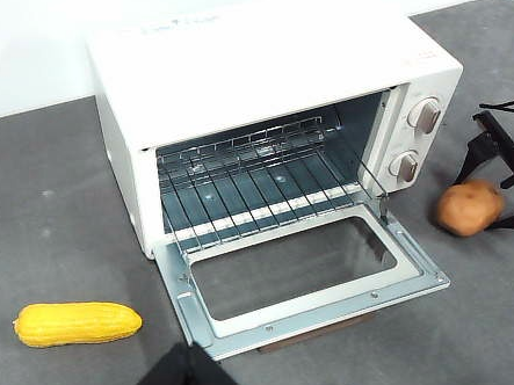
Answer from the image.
Prompt: Would you mind estimating how wide the yellow corn cob @ (44, 325) is? Give it in centimeters.
Response: I'd put it at 4.3 cm.

